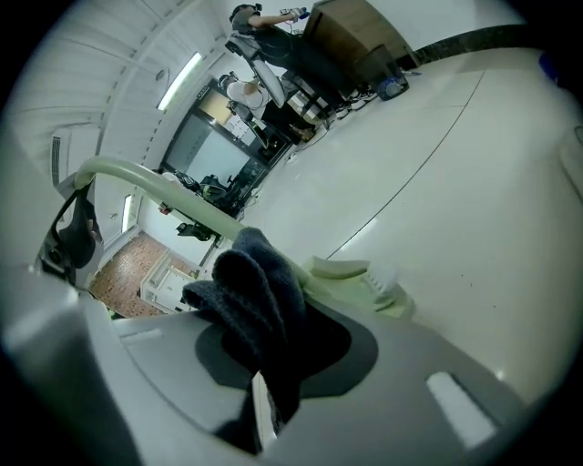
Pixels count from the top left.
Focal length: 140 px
what's the real distance the spot at pixel (321, 248) to the spot at pixel (404, 137)
Roughly is fine.
Answer:
38 cm
Depth of the spot at pixel (213, 166) from the viewer? Roughly is fine.
Answer:
302 cm
What distance is the spot at pixel (211, 113) from the camera at? Roughly is fine.
Answer:
236 cm
between the spot at pixel (321, 248) and the spot at pixel (245, 157) which is further from camera
Answer:
The spot at pixel (245, 157)
Could you figure out which of the spot at pixel (404, 137) and the spot at pixel (360, 254) is farther away?
Answer:
The spot at pixel (404, 137)
In this picture, how far from the camera is the spot at pixel (229, 210)? Roughly is fine.
Answer:
322 cm
The spot at pixel (229, 210) to the spot at pixel (245, 157), how far? Roughly is fine.
Answer:
137 cm
